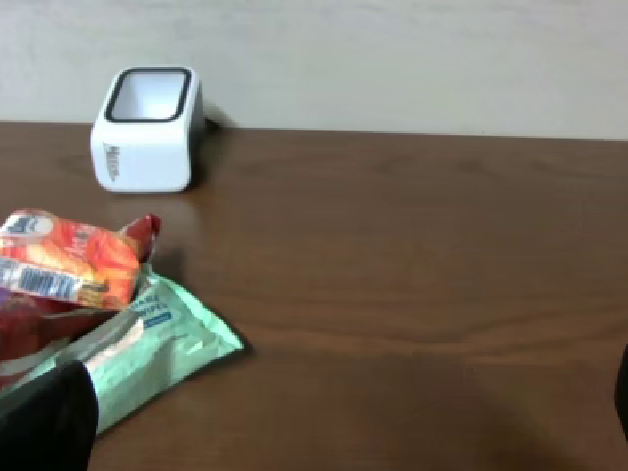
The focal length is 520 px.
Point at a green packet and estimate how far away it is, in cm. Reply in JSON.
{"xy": [164, 338], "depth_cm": 27.5}
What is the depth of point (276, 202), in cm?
46.8
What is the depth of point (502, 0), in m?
0.53
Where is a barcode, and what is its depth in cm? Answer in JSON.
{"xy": [39, 282], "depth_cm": 25.7}
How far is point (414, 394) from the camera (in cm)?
28.9
